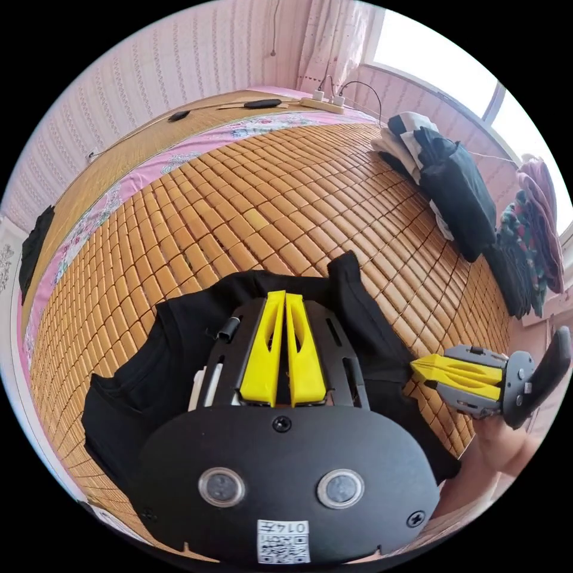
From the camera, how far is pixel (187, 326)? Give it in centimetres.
Roughly 14.0 centimetres.
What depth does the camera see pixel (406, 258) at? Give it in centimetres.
Roughly 19.3 centimetres.
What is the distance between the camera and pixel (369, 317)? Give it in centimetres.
Roughly 15.2 centimetres.
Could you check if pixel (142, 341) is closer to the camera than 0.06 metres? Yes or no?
No.
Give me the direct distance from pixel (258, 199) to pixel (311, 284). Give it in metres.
Roughly 0.136 metres.
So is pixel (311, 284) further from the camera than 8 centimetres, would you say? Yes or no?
Yes.
